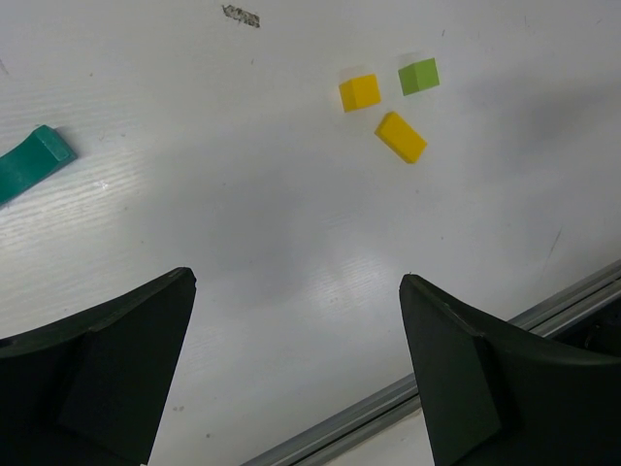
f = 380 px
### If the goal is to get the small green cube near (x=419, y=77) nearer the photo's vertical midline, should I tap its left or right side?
right

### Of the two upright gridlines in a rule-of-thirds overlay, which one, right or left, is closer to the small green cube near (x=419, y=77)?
right

